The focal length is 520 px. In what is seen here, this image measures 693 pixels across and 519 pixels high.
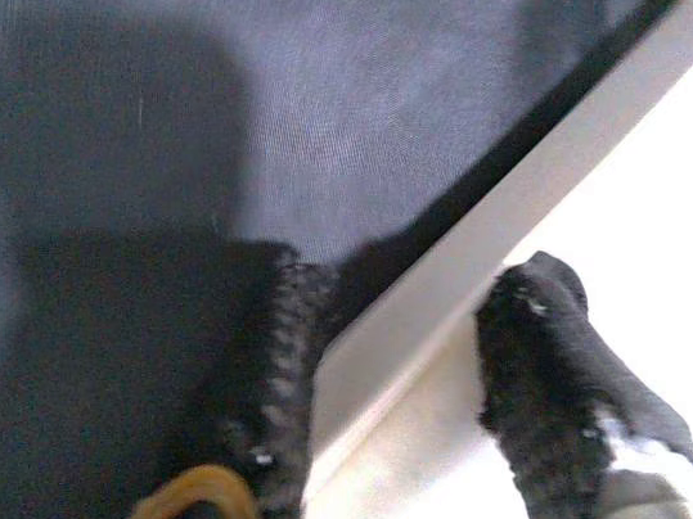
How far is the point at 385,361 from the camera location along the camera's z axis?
95mm

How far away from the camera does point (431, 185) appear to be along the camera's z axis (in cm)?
11.9

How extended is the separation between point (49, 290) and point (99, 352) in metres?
0.014

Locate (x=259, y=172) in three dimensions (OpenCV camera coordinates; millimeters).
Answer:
(-18, -17, 105)

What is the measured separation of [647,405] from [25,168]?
0.334 ft

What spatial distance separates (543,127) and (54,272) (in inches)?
4.30

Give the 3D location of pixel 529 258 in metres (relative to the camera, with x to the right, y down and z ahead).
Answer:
(0.035, 0.000, 0.099)

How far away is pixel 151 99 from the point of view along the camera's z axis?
0.096 meters

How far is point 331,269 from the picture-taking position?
4.25 inches

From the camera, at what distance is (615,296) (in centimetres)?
11.1

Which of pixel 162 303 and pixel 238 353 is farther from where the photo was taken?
pixel 162 303

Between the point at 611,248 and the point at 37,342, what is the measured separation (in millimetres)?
115

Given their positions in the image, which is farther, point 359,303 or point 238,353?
point 359,303

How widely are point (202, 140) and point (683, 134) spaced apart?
104 mm

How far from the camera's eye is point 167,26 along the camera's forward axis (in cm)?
9.5

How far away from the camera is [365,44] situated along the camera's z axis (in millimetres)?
109

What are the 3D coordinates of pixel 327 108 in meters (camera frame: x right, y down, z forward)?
(-0.004, -0.031, 0.109)

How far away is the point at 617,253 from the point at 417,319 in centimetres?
4.7

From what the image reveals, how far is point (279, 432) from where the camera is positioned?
2.41 inches

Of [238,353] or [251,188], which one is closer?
[238,353]

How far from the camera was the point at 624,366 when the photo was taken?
0.066m
